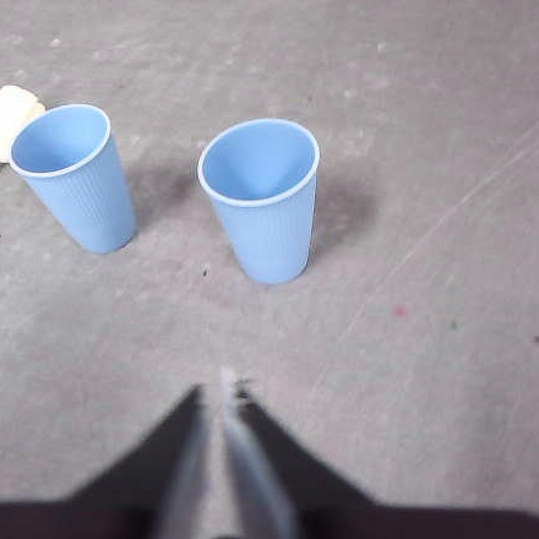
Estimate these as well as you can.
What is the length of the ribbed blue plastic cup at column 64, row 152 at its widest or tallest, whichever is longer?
Somewhere around 12.0 cm.
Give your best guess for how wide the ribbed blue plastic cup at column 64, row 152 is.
7.3 cm or so.
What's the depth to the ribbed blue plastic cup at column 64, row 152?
I'd say 46.9 cm.
